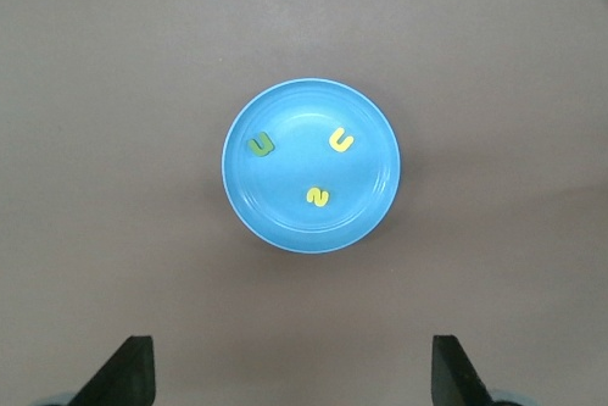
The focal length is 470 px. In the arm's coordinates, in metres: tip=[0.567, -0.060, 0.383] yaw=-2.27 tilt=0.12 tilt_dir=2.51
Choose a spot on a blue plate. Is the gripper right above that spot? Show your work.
Blue plate: pixel (295, 218)
Where the gripper would land: (312, 152)
Offset right in the picture ≈ -0.022 m
Offset up in the picture ≈ -0.077 m
Picture right, in the arm's axes = (cos(yaw), sin(yaw)) = (cos(-2.27), sin(-2.27)) = (-0.644, -0.765)
Picture up, in the arm's axes = (-sin(yaw), cos(yaw)) = (0.765, -0.644)
Move = offset right · picture right + offset up · picture up = -0.022 · (-0.644, -0.765) + (-0.077) · (0.765, -0.644) = (-0.045, 0.066) m
Goal = tip + move = (0.567, -0.060) + (-0.045, 0.066) = (0.522, 0.006) m
Distance to move = √((-0.045)² + 0.066²) = 0.080 m
Lined up (within 0.02 m)? 0.080 ≥ 0.02, so no
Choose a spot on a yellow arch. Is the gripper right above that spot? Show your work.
Yellow arch: pixel (345, 143)
Where the gripper would land: (312, 152)
Offset right in the picture ≈ 0.038 m
Offset up in the picture ≈ 0.011 m
Picture right, in the arm's axes = (cos(yaw), sin(yaw)) = (cos(-2.27), sin(-2.27)) = (-0.644, -0.765)
Picture up, in the arm's axes = (-sin(yaw), cos(yaw)) = (0.765, -0.644)
Move = offset right · picture right + offset up · picture up = 0.038 · (-0.644, -0.765) + 0.011 · (0.765, -0.644) = (-0.016, -0.036) m
Goal = tip + move = (0.567, -0.060) + (-0.016, -0.036) = (0.551, -0.096) m
Distance to move = √((-0.016)² + (-0.036)²) = 0.039 m
Lined up (within 0.02 m)? 0.039 ≥ 0.02, so no
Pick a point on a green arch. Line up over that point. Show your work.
Green arch: pixel (260, 145)
Where the gripper would land: (312, 152)
Offset right in the picture ≈ -0.058 m
Offset up in the picture ≈ 0.010 m
Picture right, in the arm's axes = (cos(yaw), sin(yaw)) = (cos(-2.27), sin(-2.27)) = (-0.644, -0.765)
Picture up, in the arm's axes = (-sin(yaw), cos(yaw)) = (0.765, -0.644)
Move = offset right · picture right + offset up · picture up = -0.058 · (-0.644, -0.765) + 0.010 · (0.765, -0.644) = (0.045, 0.038) m
Goal = tip + move = (0.567, -0.060) + (0.045, 0.038) = (0.612, -0.022) m
Distance to move = √(0.045² + 0.038²) = 0.059 m
Lined up before moving (within 0.02 m)? 0.059 ≥ 0.02, so no
